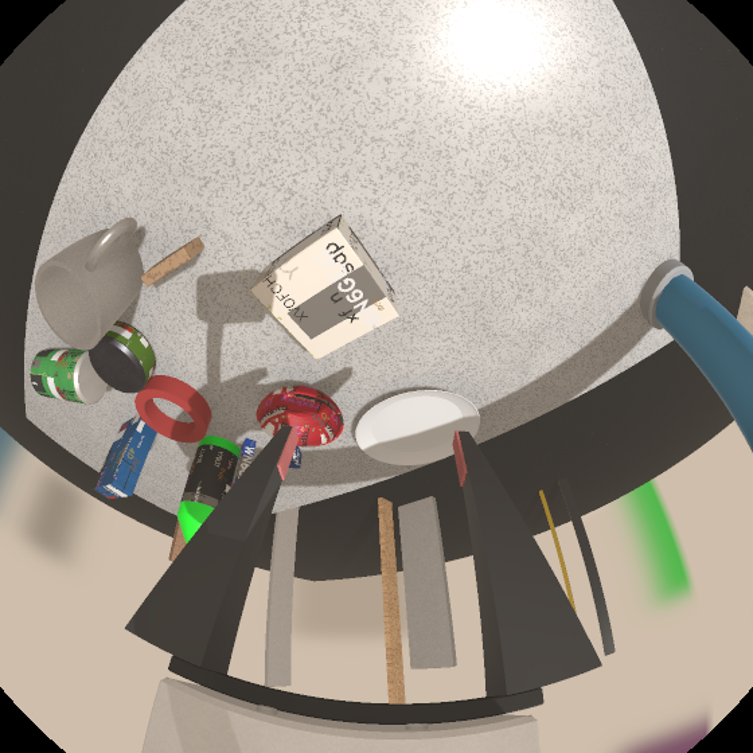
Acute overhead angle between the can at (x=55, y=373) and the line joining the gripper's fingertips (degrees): 8°
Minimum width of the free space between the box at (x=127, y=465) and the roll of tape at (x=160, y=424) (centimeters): 0.8 cm
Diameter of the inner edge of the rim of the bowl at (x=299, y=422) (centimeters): 8.9 cm
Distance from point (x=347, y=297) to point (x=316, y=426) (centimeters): 18.8 cm
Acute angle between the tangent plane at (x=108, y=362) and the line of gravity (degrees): 90°
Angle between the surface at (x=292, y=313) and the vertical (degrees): 90°
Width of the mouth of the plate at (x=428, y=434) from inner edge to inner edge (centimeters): 15.4 cm
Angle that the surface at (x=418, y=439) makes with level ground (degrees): 0°
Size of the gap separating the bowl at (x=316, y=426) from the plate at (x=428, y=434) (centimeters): 2.6 cm
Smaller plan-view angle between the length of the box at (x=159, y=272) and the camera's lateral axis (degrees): 17°
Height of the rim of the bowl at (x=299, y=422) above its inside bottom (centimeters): 2.8 cm
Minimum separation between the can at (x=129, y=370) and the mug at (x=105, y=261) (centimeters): 2.1 cm
